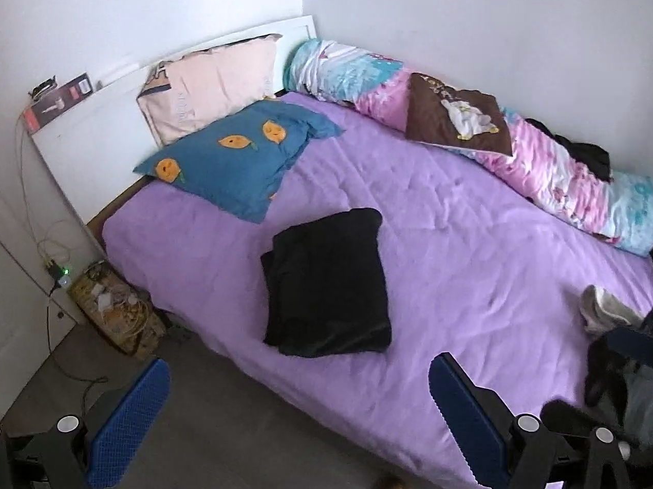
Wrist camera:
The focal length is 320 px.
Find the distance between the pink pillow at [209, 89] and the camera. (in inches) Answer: 37.9 in
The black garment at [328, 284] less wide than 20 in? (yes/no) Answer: yes
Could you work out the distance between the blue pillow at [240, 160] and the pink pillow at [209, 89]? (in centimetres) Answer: 33.4 cm
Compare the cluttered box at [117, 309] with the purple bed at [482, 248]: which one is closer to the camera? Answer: the purple bed
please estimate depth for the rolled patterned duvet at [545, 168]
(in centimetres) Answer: 92.9 cm
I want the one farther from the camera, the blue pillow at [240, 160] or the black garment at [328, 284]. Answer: the blue pillow
